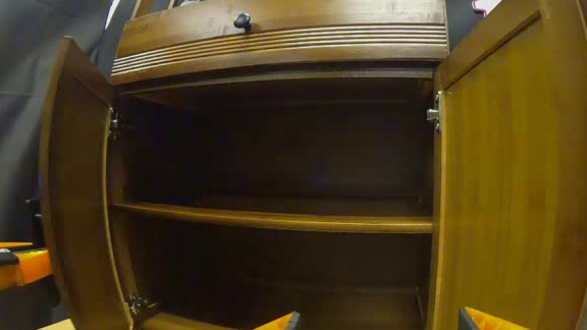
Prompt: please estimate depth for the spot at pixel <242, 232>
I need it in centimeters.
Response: 89.4

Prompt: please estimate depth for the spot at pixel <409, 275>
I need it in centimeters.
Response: 75.2

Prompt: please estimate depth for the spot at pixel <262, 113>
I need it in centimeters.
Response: 86.1

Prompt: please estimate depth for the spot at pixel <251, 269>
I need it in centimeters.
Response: 88.6

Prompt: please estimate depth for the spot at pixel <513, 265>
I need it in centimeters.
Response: 17.3

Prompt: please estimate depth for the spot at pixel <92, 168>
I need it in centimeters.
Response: 50.8

